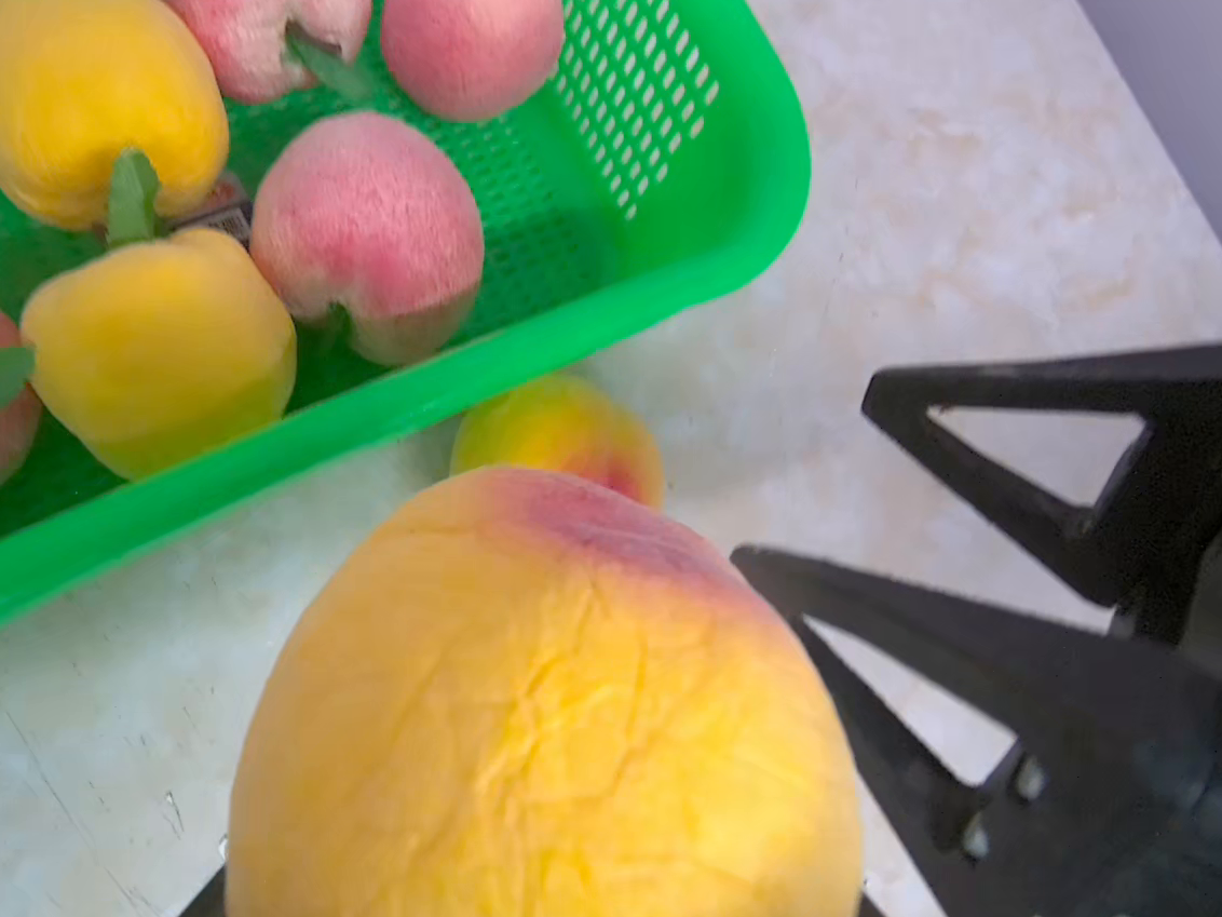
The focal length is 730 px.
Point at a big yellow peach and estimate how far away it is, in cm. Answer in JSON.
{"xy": [548, 811], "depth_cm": 6.2}
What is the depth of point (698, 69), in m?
0.273
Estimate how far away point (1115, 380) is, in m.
0.165
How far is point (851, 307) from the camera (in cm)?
35.7
